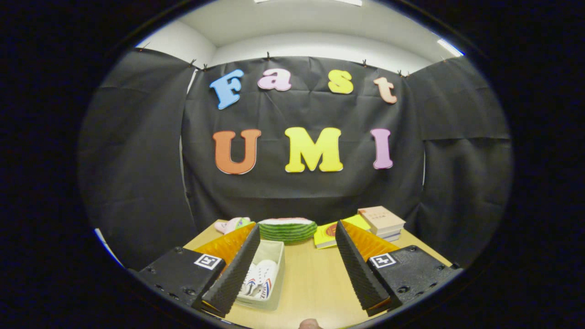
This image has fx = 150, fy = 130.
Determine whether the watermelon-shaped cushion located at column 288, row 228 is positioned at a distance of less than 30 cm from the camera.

No

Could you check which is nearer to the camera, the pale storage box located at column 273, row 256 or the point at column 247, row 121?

pale storage box located at column 273, row 256

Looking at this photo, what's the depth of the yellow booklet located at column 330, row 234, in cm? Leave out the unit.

62.0

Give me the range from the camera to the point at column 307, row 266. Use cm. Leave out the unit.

44.6

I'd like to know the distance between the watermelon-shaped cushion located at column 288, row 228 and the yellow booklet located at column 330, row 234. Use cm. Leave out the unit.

20.9

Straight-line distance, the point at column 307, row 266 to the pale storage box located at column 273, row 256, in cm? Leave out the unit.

18.1

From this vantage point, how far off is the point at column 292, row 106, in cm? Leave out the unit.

83.7

